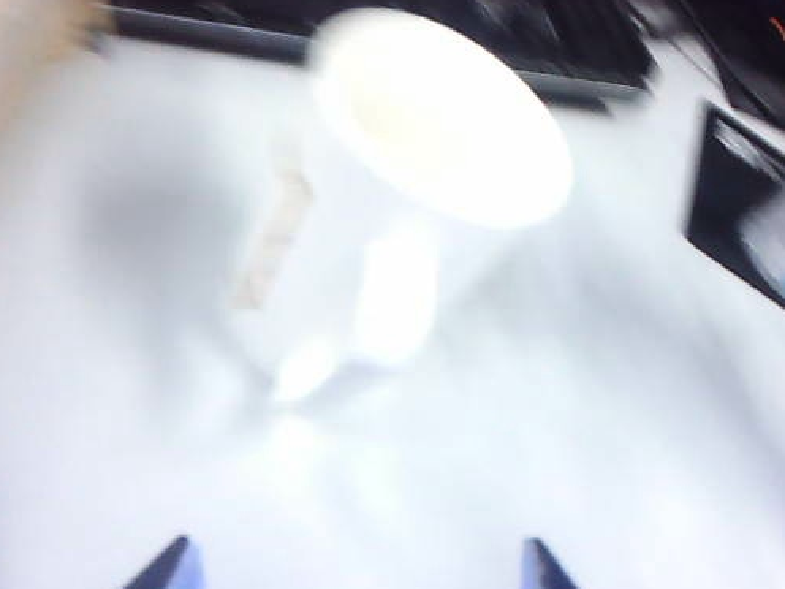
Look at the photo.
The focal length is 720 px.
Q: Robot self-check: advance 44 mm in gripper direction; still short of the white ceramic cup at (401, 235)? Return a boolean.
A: True
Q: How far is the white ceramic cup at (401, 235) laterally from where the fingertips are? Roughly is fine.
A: Right 1 mm
